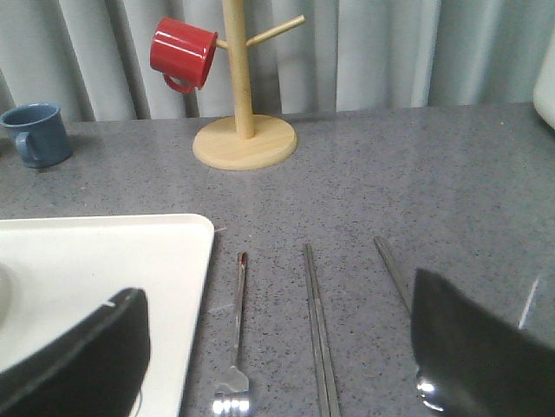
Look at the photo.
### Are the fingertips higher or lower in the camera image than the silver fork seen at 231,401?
higher

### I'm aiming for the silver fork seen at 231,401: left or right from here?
left

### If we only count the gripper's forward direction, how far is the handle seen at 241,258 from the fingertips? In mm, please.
276

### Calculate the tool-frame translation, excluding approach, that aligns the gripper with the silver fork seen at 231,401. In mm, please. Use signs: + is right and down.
[-34, 171]

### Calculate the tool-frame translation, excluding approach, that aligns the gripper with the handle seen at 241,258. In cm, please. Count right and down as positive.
[-3.8, 13.2]

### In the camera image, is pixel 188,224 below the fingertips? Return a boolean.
false

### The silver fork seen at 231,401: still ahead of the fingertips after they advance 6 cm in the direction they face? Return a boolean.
true

